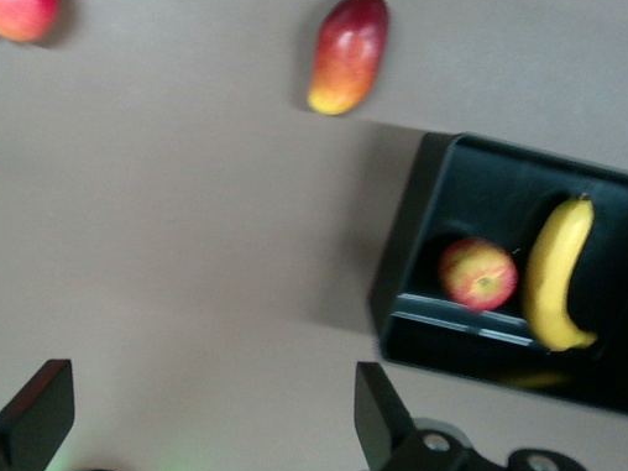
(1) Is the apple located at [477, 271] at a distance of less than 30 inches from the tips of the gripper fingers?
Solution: yes
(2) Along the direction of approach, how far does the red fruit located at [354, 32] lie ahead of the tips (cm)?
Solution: about 30.1 centimetres
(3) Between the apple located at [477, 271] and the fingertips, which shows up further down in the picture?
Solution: the fingertips
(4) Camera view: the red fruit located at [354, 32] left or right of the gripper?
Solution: right
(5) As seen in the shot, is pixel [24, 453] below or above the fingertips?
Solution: below
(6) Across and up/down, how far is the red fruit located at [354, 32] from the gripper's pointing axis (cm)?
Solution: 11.3 centimetres right, then 19.8 centimetres up
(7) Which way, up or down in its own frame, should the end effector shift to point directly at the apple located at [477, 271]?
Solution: down
